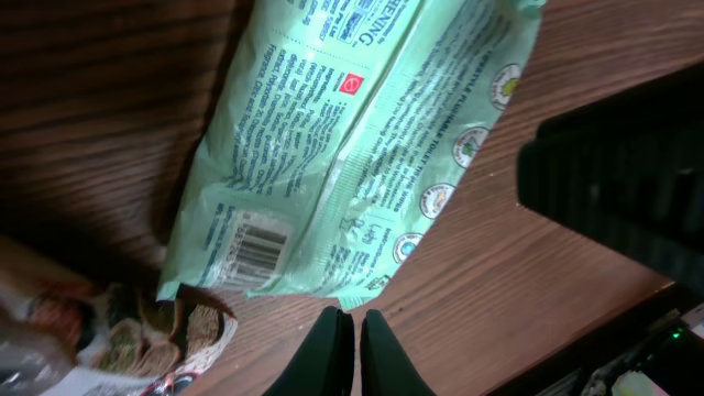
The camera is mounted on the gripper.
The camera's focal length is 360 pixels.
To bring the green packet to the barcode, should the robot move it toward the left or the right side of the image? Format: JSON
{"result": "left"}

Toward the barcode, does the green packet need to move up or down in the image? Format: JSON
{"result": "down"}

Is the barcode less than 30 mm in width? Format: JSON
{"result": true}

